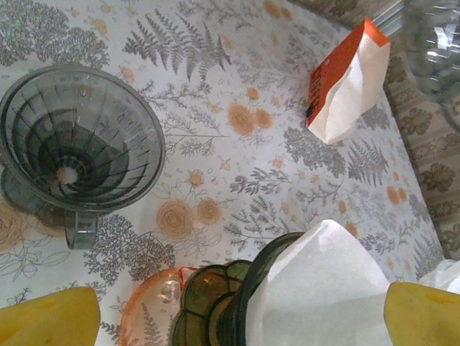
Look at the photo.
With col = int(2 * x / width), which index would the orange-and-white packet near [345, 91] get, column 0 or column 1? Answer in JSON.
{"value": "column 1"}
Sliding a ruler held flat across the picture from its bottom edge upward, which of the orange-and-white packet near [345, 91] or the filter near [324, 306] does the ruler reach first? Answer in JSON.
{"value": "the filter"}
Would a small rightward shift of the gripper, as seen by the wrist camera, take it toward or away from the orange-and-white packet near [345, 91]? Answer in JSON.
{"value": "toward"}
